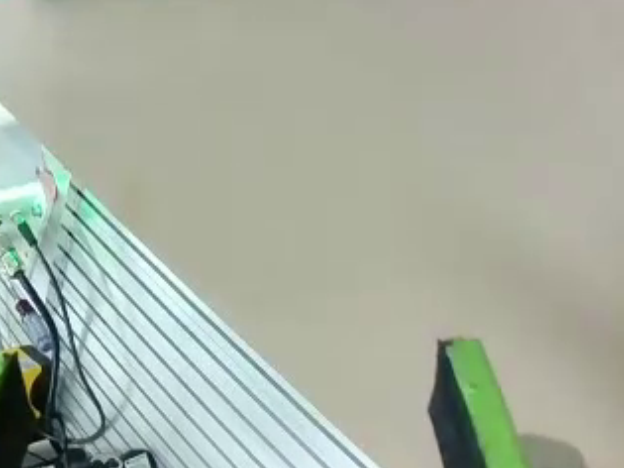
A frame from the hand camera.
<question>How far back from the lens is the surface at [76, 274]? (Unit: cm) Reply in plain English.</question>
<answer>From the lens, the surface at [76, 274] is about 83.8cm away.</answer>
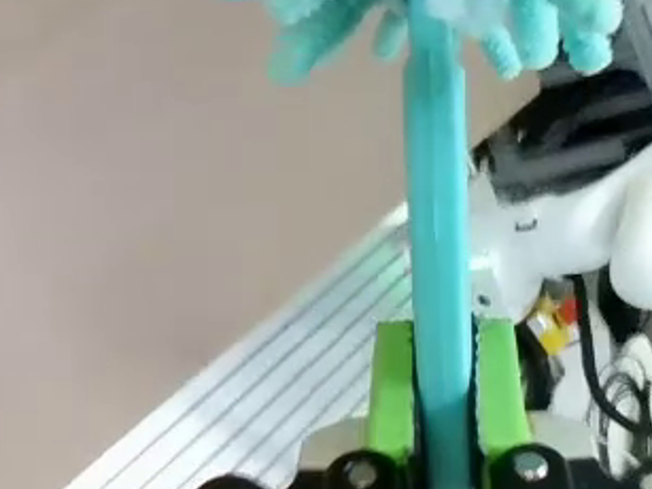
<question>How far back from the lens is the surface at [251, 120]? (Unit: cm) Reply in plain English.</question>
<answer>From the lens, the surface at [251, 120] is about 76.8cm away.</answer>
